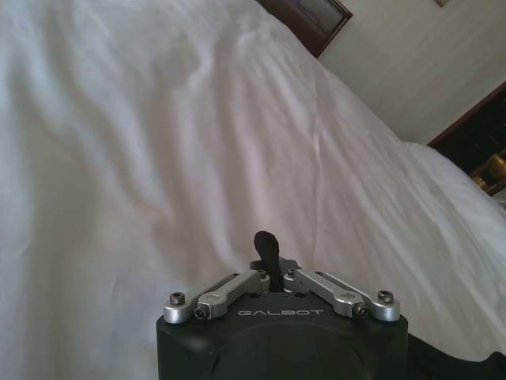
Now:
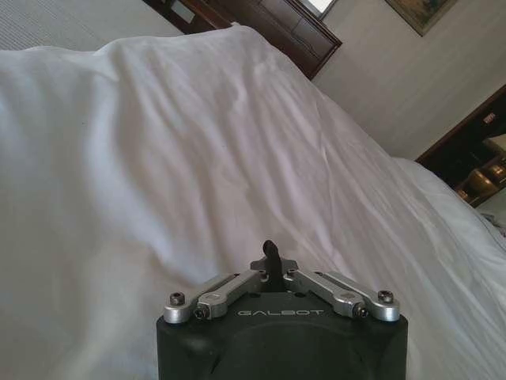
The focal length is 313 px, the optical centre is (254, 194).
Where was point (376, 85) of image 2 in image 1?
[389, 62]
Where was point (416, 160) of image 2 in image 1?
[429, 144]
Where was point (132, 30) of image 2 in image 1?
out of view
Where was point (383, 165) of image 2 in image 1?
[393, 152]
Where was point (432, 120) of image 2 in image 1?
[449, 101]
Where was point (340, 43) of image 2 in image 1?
[350, 14]
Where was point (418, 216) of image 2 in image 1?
[433, 216]
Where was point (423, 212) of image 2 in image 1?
[438, 210]
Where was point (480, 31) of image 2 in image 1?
out of view
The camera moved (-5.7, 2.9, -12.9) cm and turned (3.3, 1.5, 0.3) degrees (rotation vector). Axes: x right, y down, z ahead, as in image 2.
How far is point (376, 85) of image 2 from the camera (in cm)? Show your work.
Same point in image 1: (389, 62)
Lens distortion: small
Corrected for the turn = (389, 62) rotated by (-3.3, -1.5, -0.3) degrees = (376, 83)
Parallax in y = 83 - 85 = -2 px, too small to triangulate
Depth by eye ≈ 321.8 cm
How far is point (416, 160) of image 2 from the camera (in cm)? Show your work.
Same point in image 1: (429, 144)
Lens distortion: small
Corrected for the turn = (429, 144) rotated by (-3.3, -1.5, -0.3) degrees = (417, 162)
Parallax in y = 162 - 160 = 2 px, too small to triangulate
Depth by eye ≈ 351.8 cm
